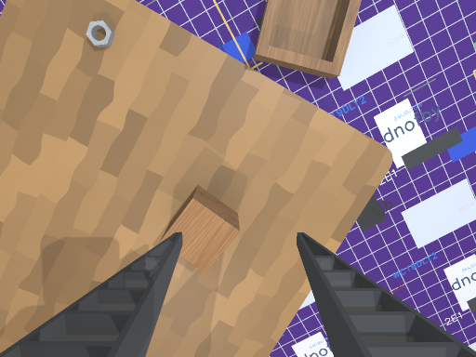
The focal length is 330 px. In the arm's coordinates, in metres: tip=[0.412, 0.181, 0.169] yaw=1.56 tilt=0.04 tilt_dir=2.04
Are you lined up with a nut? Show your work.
Nut: pixel (93, 31)
Spot straight below the gripper: (234, 182)
Offset right in the picture ~ -0.103 m
Offset up in the picture ~ 0.116 m
Picture right, in the arm's axes = (cos(yaw), sin(yaw)) = (cos(1.56), sin(1.56)) = (0.011, 1.000)
Picture up, in the arm's axes = (-sin(yaw), cos(yaw)) = (-1.000, 0.011)
Move = offset right * picture right + offset up * picture up = -0.103 * (0.011, 1.000) + 0.116 * (-1.000, 0.011) = (-0.117, -0.102) m
Goal = tip + move = (0.412, 0.181) + (-0.117, -0.102) = (0.295, 0.079) m
Distance to move = sqrt((-0.117)**2 + (-0.102)**2) = 0.155 m
Lined up (within 0.02 m)? 0.155 >= 0.02, so no
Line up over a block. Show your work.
Block: pixel (204, 228)
Spot straight below the gripper: (234, 182)
Offset right in the picture ~ -0.023 m
Offset up in the picture ~ -0.024 m
Picture right, in the arm's axes = (cos(yaw), sin(yaw)) = (cos(1.56), sin(1.56)) = (0.011, 1.000)
Picture up, in the arm's axes = (-sin(yaw), cos(yaw)) = (-1.000, 0.011)
Move = offset right * picture right + offset up * picture up = -0.023 * (0.011, 1.000) + (-0.024) * (-1.000, 0.011) = (0.024, -0.023) m
Goal = tip + move = (0.412, 0.181) + (0.024, -0.023) = (0.436, 0.158) m
Distance to move = sqrt(0.024**2 + (-0.023)**2) = 0.033 m
Lined up to begin with (within 0.02 m)? 0.033 >= 0.02, so no
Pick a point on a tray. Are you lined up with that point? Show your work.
Tray: pixel (307, 34)
Spot straight below the gripper: (234, 182)
Offset right in the picture ~ 0.056 m
Offset up in the picture ~ 0.115 m
Picture right, in the arm's axes = (cos(yaw), sin(yaw)) = (cos(1.56), sin(1.56)) = (0.011, 1.000)
Picture up, in the arm's axes = (-sin(yaw), cos(yaw)) = (-1.000, 0.011)
Move = offset right * picture right + offset up * picture up = 0.056 * (0.011, 1.000) + 0.115 * (-1.000, 0.011) = (-0.114, 0.057) m
Goal = tip + move = (0.412, 0.181) + (-0.114, 0.057) = (0.298, 0.238) m
Distance to move = sqrt((-0.114)**2 + 0.057**2) = 0.127 m
Lined up (within 0.02 m)? 0.127 >= 0.02, so no
